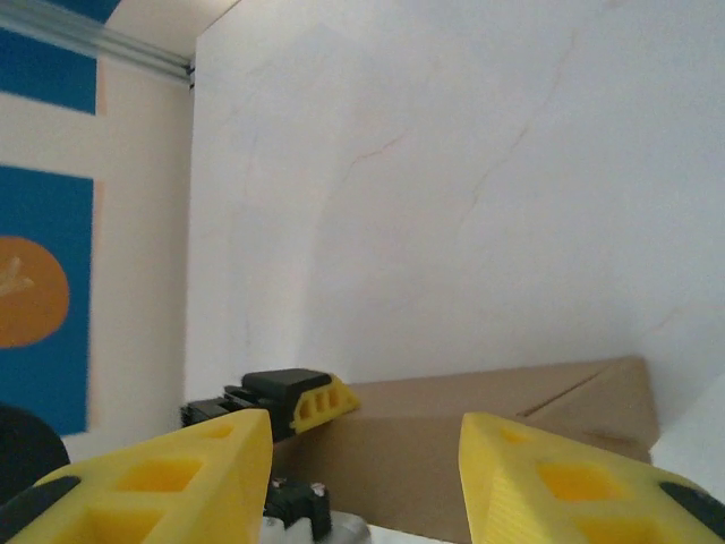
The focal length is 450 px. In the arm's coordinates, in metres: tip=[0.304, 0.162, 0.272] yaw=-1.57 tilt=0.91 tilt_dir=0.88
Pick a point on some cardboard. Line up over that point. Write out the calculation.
Cardboard: pixel (574, 402)
Going straight down, the gripper lands at: (654, 344)
Offset right in the picture ≈ -0.010 m
Offset up in the picture ≈ -0.020 m
Picture right, in the arm's axes = (cos(yaw), sin(yaw)) = (cos(-1.57), sin(-1.57)) = (0.001, -1.000)
Picture up, in the arm's axes = (-sin(yaw), cos(yaw)) = (1.000, 0.001)
Move = offset right * picture right + offset up * picture up = -0.010 * (0.001, -1.000) + (-0.020) * (1.000, 0.001) = (-0.020, 0.010) m
Target = tip + move = (0.304, 0.162) + (-0.020, 0.010) = (0.284, 0.172) m
Distance to move = sqrt((-0.020)^2 + 0.010^2) = 0.022 m
Lined up already (within 0.02 m)? 0.022 >= 0.02, so no
